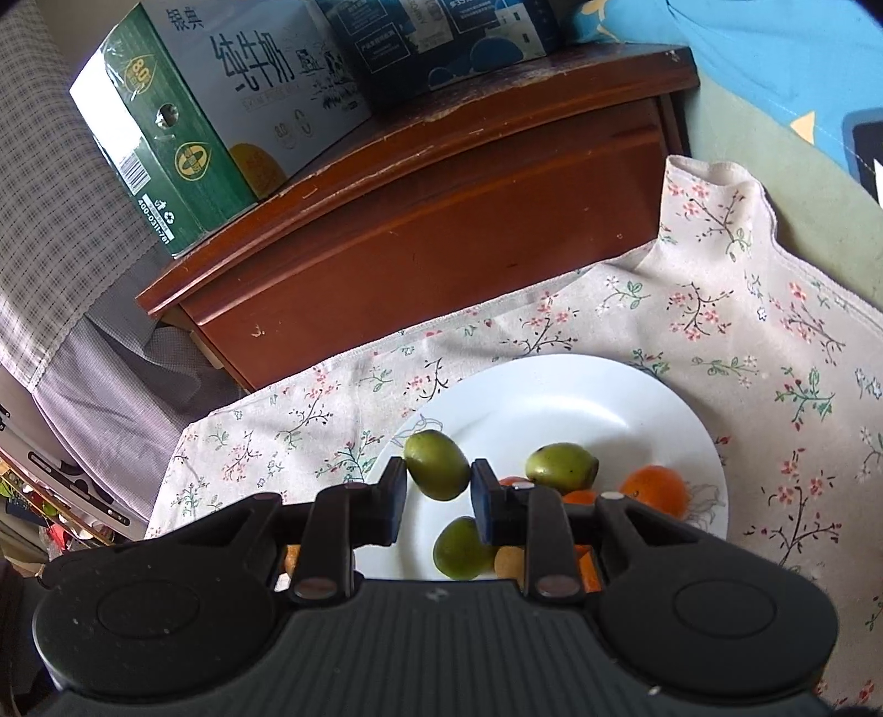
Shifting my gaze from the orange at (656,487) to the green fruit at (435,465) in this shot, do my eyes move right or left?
left
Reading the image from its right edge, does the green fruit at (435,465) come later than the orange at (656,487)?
yes
